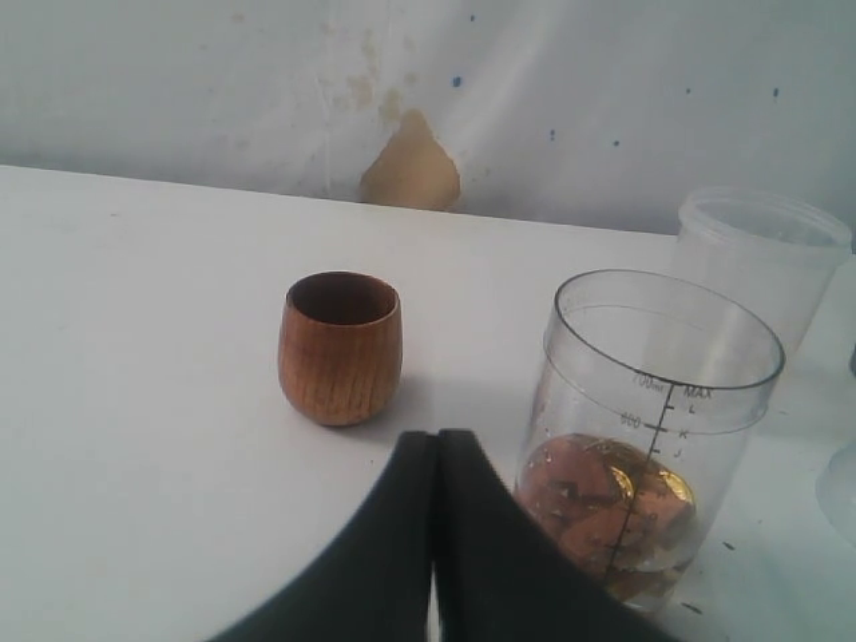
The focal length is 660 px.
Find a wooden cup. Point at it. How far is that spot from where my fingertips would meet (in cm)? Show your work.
Where the fingertips would meet: pixel (436, 467), depth ~ 12.0 cm
Wooden cup: pixel (340, 335), depth ~ 34.3 cm
Forward = object depth - fingertip depth = 34.3 - 12.0 = 22.3 cm
Right of the fingertips ~ -4.7 cm
Down from the fingertips ~ -0.9 cm
Distance = sqrt(forward**2 + right**2 + down**2) = sqrt(22.3**2 + (-4.7)**2 + (-0.9)**2) = 22.8 cm
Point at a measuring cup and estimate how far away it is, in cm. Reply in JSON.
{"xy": [768, 250], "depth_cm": 38.8}
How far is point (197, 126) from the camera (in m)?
0.719
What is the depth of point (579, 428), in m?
0.254
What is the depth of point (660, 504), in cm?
25.3
